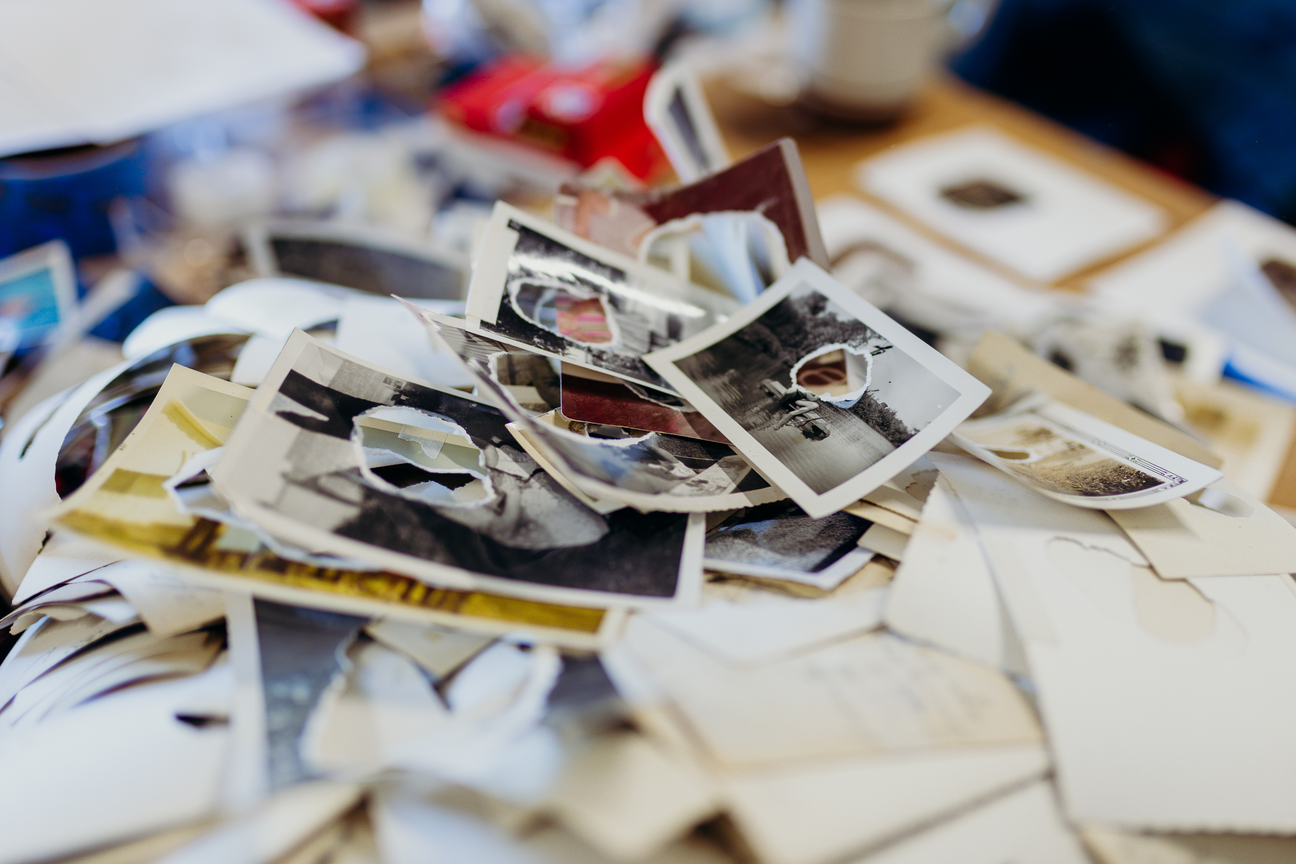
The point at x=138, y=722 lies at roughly 17cm from the camera.
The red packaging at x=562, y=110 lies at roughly 38cm from the camera.
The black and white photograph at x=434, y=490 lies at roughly 19cm from the camera.
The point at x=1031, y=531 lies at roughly 20cm from the camera.
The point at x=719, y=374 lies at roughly 22cm from the camera.
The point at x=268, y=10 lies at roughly 42cm from the camera.
